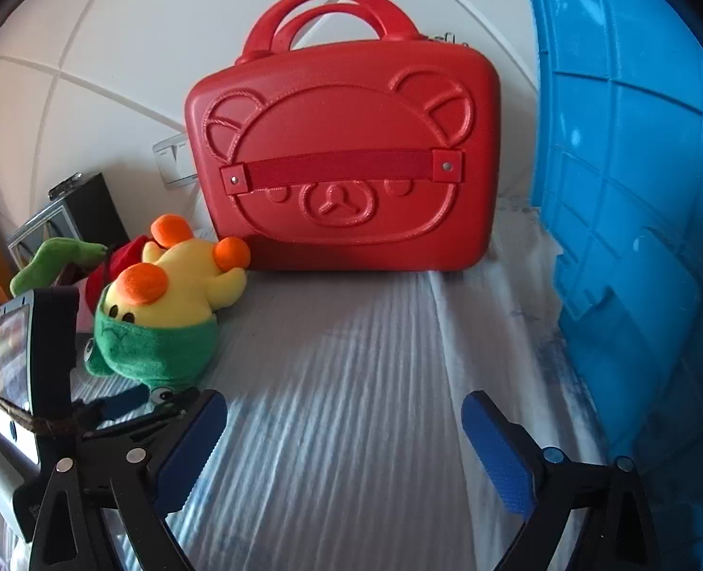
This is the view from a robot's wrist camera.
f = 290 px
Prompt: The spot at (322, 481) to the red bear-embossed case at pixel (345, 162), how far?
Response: The distance of the spot at (322, 481) from the red bear-embossed case at pixel (345, 162) is about 9.2 inches.

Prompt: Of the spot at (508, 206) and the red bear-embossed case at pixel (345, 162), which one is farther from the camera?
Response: Ranking the red bear-embossed case at pixel (345, 162) and the spot at (508, 206) by depth, the farther comes out as the spot at (508, 206).

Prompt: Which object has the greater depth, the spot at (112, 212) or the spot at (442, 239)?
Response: As for the spot at (112, 212) and the spot at (442, 239), the farther away is the spot at (112, 212).

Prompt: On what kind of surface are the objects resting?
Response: A pale, wrinkled striped cloth.

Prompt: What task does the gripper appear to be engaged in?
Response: The gripper is open and empty and may be approaching the items ahead, although the exact task is not clear.

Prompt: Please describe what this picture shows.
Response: An open gripper with blue pads faces a red case embossed with a bear's face, with colorful plush toys to the left and a bright blue plastic object to the right.

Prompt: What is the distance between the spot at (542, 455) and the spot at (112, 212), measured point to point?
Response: In the real scene, the spot at (542, 455) and the spot at (112, 212) are separated by 24.9 inches, point to point.

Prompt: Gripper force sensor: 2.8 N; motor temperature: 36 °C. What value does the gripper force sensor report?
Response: The gripper force sensor reports 2.8 N.

